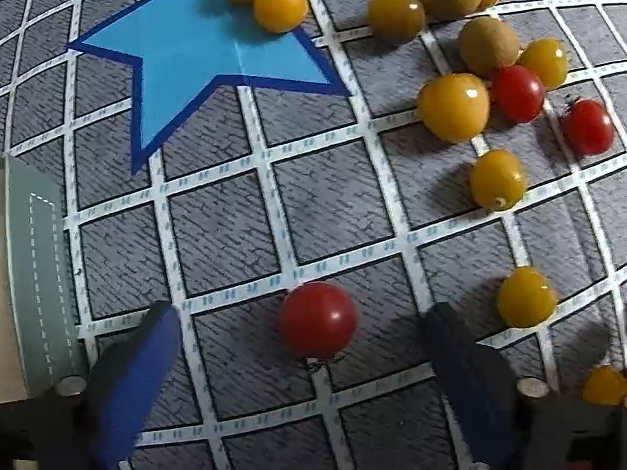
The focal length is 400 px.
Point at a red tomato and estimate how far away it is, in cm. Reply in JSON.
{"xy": [318, 319], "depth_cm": 10.3}
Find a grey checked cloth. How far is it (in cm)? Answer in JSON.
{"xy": [231, 226], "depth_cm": 13.2}
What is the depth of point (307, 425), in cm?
11.2
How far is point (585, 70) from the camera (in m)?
0.14
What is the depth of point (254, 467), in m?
0.11
